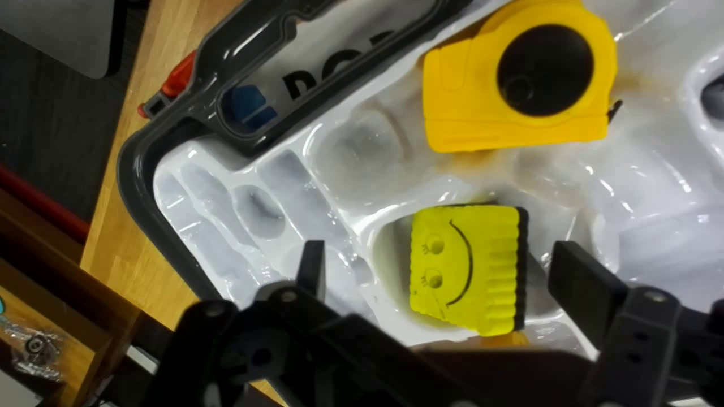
(1) is the yellow eraser at pixel 467,268 thinner than 2 centimetres across
(Y/N)
Solution: N
(2) Along the viewing direction, how far away is the yellow tape measure at pixel 521,79? Use centimeters. Round it. Digits only.
Solution: 13
(3) In three-dimensional space, how far apart are the yellow eraser at pixel 467,268 and the yellow tape measure at pixel 521,79? Use centimeters. Round it. Digits only.
Solution: 7
